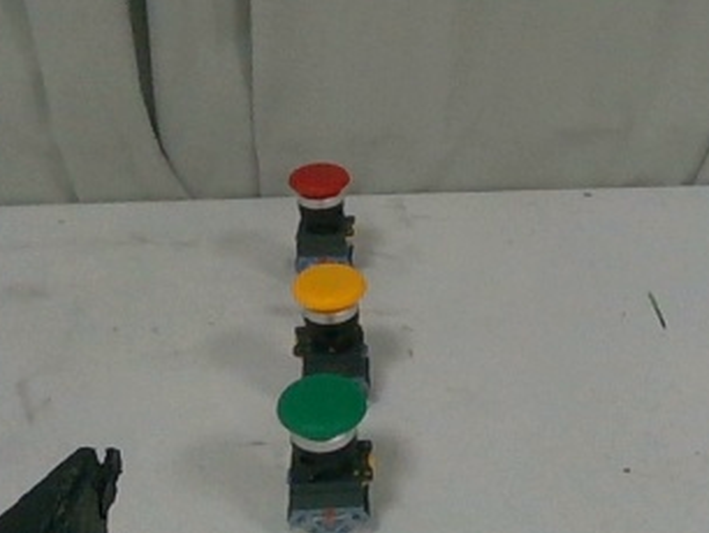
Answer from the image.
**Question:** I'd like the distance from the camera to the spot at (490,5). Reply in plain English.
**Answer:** The camera is 61 centimetres from the spot at (490,5).

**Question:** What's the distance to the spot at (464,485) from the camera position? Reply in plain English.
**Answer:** It's 46 centimetres away.

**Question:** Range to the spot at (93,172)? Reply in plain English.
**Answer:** 70 centimetres or so.

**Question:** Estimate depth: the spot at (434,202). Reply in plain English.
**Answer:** I'd say 70 centimetres.

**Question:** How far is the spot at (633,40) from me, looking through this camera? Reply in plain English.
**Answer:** Maybe 63 centimetres.

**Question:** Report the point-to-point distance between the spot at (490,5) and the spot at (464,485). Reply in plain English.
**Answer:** 33 centimetres

